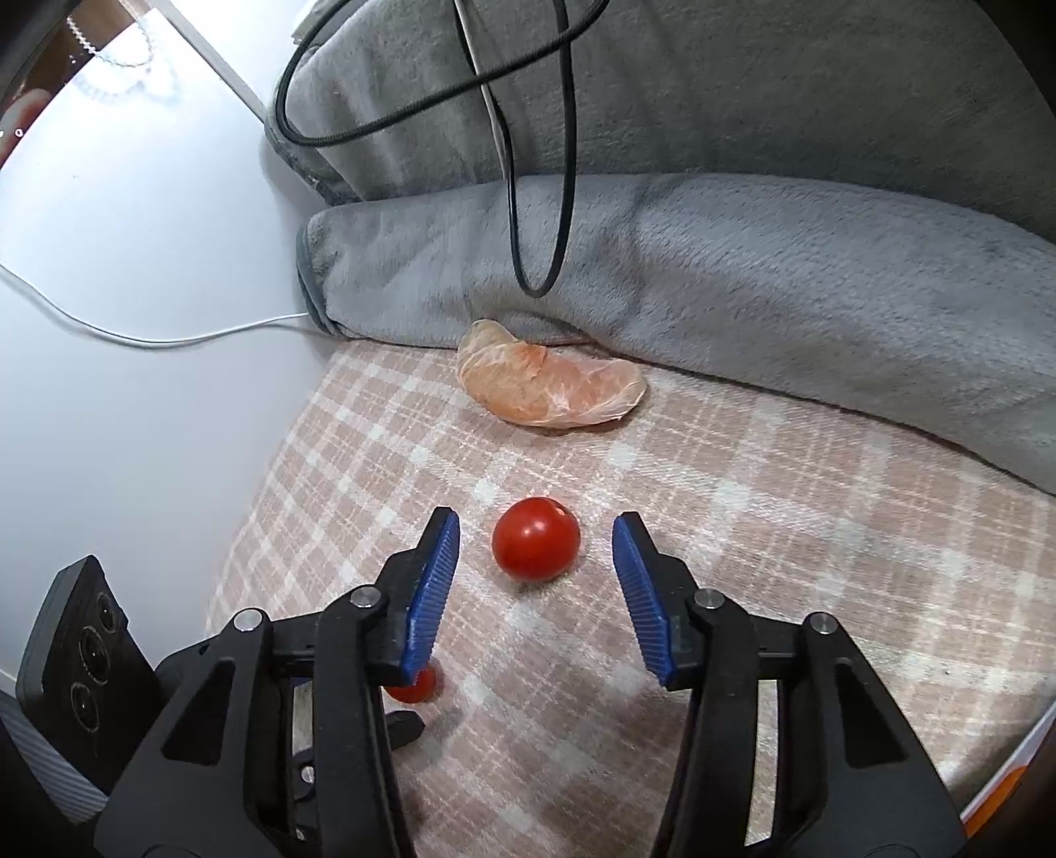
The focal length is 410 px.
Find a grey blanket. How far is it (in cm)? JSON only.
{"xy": [779, 320], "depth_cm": 11.5}
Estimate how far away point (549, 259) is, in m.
0.167
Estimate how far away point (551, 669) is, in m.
0.131
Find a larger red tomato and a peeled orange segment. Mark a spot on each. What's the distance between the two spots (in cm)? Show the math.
Larger red tomato: at (536, 534), depth ~ 13.5 cm
Peeled orange segment: at (529, 385), depth ~ 17.2 cm
Gap in the image plane ~ 5.3 cm
Depth gap = 17.2 - 13.5 = 3.7 cm
Straight-line distance = sqrt(gap in the image plane**2 + depth gap**2) = sqrt(5.3**2 + 3.7**2) = 6.5 cm
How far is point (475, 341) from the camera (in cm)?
20.6
